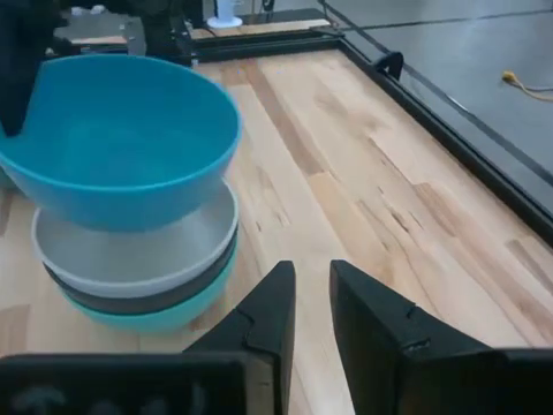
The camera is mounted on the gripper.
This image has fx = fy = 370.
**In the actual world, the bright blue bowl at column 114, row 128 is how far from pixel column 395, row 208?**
32.7 centimeters

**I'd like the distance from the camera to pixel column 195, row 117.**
27.6 centimeters

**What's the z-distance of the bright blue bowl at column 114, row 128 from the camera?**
28.6 centimeters

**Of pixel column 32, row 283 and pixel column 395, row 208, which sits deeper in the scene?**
Pixel column 395, row 208

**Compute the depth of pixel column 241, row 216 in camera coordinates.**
44.0 centimeters

